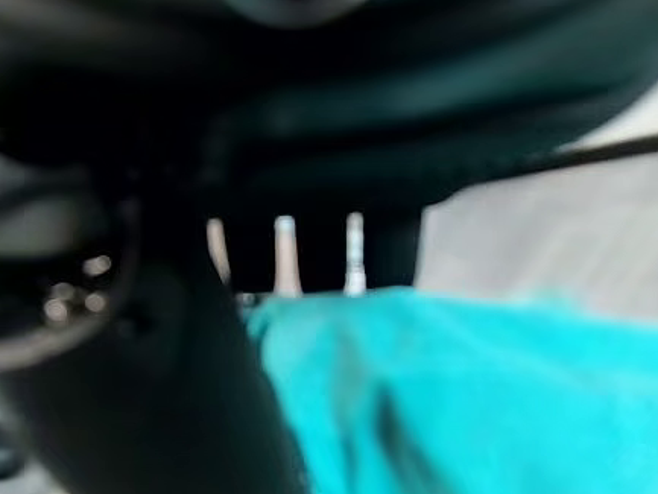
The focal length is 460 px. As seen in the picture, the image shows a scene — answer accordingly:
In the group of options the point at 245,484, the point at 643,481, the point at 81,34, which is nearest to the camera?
the point at 81,34

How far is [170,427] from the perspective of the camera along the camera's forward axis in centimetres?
6.5

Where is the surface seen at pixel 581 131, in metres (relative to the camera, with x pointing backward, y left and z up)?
(-0.065, -0.034, 0.015)

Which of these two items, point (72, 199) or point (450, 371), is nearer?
point (72, 199)

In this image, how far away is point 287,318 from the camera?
0.413ft

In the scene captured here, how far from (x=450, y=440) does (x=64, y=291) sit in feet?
0.297

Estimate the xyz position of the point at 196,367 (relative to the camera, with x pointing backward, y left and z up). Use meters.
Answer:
(-0.064, 0.019, -0.017)

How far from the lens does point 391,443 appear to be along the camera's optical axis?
110mm

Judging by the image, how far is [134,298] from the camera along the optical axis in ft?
0.194

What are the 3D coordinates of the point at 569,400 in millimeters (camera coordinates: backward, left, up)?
(-114, -60, -39)

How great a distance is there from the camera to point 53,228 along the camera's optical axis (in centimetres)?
6.2

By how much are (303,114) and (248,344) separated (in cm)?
3.7

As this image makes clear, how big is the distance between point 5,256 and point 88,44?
3.4 centimetres

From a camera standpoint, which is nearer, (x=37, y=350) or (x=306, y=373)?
(x=37, y=350)

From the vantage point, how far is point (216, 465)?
0.230 ft

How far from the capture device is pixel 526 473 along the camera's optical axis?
0.107 m

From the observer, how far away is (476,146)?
64mm

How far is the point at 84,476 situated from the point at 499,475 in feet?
0.295

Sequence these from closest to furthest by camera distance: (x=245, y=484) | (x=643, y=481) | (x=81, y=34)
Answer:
1. (x=81, y=34)
2. (x=245, y=484)
3. (x=643, y=481)

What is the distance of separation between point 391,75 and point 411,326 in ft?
0.272

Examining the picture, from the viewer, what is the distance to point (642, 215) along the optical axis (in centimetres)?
99.2

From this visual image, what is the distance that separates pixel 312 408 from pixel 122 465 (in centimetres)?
5.8
